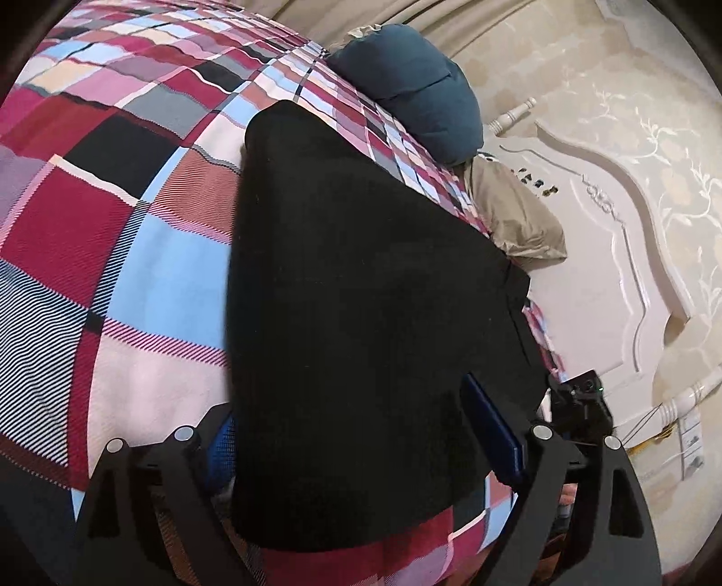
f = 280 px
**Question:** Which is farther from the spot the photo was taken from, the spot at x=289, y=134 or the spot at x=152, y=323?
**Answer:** the spot at x=289, y=134

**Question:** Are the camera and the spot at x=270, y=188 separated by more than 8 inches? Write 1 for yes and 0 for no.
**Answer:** 0

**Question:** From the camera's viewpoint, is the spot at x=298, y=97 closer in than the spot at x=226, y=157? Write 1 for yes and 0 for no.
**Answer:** 0

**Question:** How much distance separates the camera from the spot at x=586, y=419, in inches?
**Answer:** ~9.1 inches

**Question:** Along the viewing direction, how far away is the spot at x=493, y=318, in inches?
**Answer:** ~8.1 inches

